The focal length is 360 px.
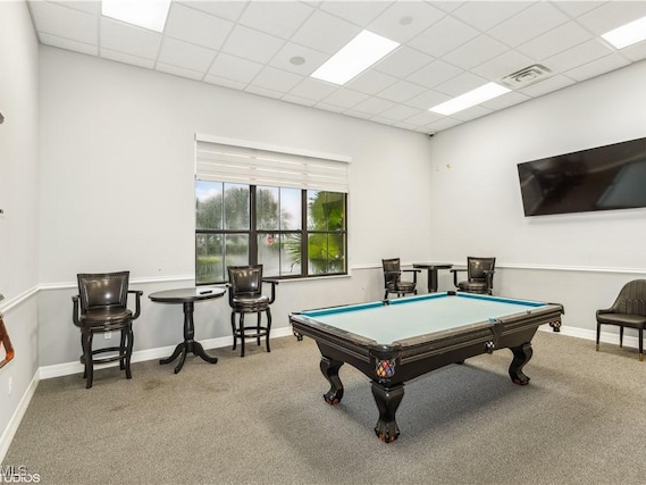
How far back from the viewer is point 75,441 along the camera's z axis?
2406 millimetres

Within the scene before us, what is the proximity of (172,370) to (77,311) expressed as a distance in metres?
1.10

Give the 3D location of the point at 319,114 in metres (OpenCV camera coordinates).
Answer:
(-0.06, -2.02, 5.65)

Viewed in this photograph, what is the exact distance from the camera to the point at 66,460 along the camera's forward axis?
7.19 feet

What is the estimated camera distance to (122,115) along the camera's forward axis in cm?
407

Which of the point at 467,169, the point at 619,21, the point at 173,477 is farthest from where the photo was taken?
the point at 467,169

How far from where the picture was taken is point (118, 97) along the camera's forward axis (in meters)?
4.05

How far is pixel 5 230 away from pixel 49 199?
142cm

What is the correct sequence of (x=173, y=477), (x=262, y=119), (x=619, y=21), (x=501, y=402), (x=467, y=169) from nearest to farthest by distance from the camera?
1. (x=173, y=477)
2. (x=501, y=402)
3. (x=619, y=21)
4. (x=262, y=119)
5. (x=467, y=169)

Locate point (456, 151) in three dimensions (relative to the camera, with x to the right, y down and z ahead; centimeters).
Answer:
(243, -165, 661)

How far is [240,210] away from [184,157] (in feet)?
3.35

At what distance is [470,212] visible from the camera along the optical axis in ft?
21.0

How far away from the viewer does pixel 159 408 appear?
2906mm

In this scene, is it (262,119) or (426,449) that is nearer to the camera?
(426,449)

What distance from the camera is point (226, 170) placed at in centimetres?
480

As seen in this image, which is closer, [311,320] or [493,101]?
[311,320]

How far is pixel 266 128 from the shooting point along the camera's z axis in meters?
5.11

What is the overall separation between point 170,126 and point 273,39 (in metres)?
1.66

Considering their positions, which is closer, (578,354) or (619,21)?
(619,21)

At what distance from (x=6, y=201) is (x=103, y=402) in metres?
1.78

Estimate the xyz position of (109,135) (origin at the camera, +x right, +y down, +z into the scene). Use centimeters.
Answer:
(-242, -121, 399)

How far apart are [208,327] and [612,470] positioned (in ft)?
13.2

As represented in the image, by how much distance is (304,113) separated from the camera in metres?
5.49
